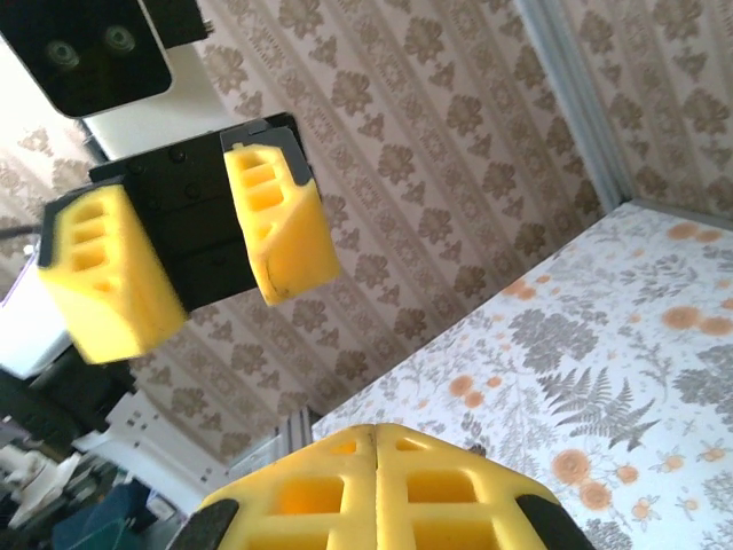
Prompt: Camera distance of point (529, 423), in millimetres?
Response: 567 mm, roughly.

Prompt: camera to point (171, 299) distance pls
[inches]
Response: Maybe 6.5 in.

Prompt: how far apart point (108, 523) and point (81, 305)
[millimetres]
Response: ~957 mm

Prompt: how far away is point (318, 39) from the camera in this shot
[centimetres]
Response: It's 67.7 cm away.

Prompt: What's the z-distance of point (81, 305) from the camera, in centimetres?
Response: Roughly 12.0 cm.

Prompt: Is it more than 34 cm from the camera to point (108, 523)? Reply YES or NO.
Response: YES

